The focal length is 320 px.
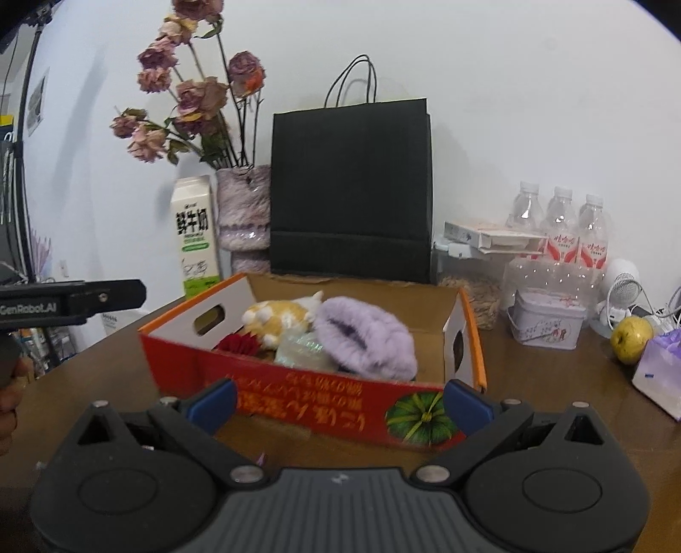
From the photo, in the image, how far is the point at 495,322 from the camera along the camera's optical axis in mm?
447

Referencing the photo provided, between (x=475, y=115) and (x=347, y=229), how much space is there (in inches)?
11.78

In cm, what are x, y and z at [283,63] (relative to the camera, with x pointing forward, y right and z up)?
(49.0, -11.8, 49.1)

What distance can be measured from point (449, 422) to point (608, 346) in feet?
1.217

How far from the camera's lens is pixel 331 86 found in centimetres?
48.4

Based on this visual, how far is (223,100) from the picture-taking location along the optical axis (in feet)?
1.291

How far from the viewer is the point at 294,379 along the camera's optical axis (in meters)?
0.238

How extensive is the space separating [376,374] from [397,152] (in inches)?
12.01

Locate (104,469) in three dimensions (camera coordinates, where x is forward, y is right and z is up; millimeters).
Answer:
(45, -50, -34)

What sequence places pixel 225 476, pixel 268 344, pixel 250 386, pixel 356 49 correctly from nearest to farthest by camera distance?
pixel 225 476, pixel 250 386, pixel 268 344, pixel 356 49

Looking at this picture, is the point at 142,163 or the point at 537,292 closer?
the point at 537,292

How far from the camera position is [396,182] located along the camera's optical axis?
16.02 inches

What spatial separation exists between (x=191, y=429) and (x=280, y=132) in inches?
19.34

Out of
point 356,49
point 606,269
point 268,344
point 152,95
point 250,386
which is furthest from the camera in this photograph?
point 152,95

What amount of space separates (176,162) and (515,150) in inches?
23.07

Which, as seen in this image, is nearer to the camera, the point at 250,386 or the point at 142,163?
the point at 250,386

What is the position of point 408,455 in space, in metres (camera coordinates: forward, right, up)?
(0.235, 0.054, -0.121)

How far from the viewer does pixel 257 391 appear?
0.843 feet

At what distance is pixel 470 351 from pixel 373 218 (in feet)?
0.828

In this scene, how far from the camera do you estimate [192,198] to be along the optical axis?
0.490m

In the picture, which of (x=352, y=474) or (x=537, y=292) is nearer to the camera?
(x=352, y=474)

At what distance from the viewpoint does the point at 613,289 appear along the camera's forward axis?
0.369m

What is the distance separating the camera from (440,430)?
22.2cm
